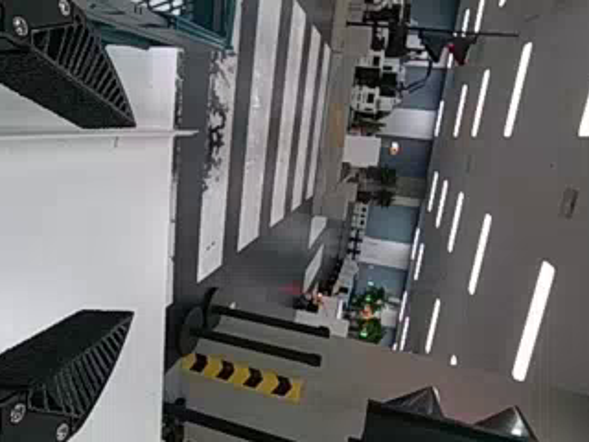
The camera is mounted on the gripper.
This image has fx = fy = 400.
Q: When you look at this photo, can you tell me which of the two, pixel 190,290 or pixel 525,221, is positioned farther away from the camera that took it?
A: Looks like pixel 525,221.
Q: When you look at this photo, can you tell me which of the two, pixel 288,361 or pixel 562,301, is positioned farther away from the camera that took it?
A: Looks like pixel 562,301.
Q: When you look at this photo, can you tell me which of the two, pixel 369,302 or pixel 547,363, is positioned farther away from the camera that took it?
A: Looks like pixel 369,302.
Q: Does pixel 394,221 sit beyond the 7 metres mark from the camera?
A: yes
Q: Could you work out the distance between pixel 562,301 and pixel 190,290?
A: About 3.0 metres, straight-line.
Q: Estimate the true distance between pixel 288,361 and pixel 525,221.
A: Just about 3.4 metres.
